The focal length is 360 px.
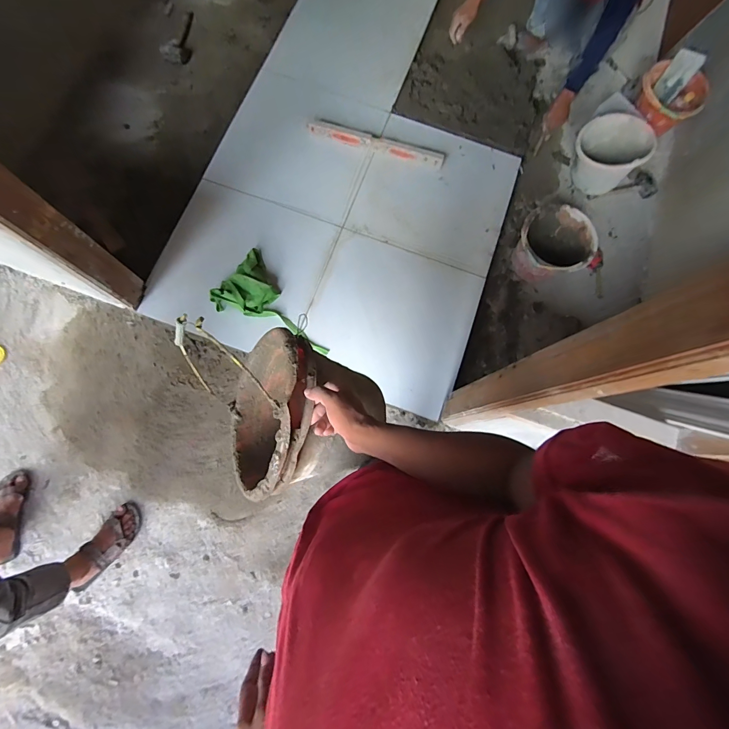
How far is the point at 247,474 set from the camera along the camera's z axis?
0.680 meters

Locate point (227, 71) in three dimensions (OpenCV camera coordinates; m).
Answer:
(-0.691, -1.480, 1.811)

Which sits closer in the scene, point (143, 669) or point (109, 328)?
point (143, 669)

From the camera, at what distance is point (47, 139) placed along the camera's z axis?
1.499 meters

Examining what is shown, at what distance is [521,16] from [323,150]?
53.56 inches

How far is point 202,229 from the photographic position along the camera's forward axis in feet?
4.614

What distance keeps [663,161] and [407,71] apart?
4.447 ft

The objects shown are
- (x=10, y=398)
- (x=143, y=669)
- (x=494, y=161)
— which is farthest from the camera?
(x=494, y=161)

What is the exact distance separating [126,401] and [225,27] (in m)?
1.971

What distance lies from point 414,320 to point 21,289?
161.7 centimetres

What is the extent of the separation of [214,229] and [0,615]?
1.285 metres

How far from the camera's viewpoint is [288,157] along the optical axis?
159.7 centimetres

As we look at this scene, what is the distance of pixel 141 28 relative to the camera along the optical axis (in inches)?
67.67

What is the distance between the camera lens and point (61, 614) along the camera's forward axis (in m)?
1.219

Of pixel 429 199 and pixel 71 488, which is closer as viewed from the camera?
pixel 71 488

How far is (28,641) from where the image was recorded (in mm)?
1211

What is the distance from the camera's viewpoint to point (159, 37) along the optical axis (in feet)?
5.785

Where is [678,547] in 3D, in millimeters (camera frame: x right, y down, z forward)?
(115, 67, 131)

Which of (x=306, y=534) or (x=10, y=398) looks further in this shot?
(x=10, y=398)

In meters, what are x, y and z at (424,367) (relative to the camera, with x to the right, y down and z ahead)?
(0.233, 0.012, 1.384)

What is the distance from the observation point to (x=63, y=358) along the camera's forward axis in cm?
140.9

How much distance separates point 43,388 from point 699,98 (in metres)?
3.186

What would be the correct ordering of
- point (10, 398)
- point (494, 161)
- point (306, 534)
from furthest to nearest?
point (494, 161) > point (10, 398) > point (306, 534)
